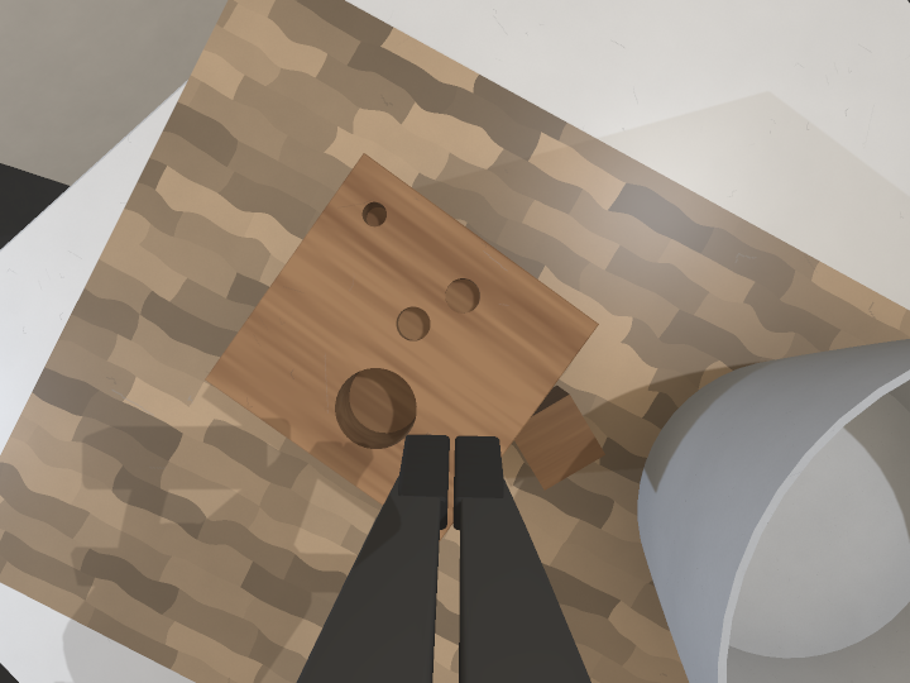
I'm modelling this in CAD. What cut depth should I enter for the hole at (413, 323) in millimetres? 8
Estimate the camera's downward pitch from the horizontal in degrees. 87
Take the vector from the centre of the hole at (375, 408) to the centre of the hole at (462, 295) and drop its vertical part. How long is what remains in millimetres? 52
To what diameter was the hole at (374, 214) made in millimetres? 9
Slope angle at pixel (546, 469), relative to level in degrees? 0
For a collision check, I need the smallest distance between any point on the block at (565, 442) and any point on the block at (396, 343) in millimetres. 5
